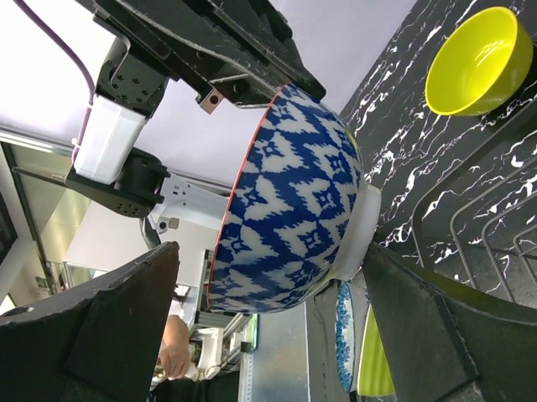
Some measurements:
the yellow bowl at 480,67 lateral side = Right
the dish rack at 524,253 distance from fingertips = 249 millimeters
the blue-and-white patterned bowl at 295,190 lateral displacement = Right: 10 millimeters
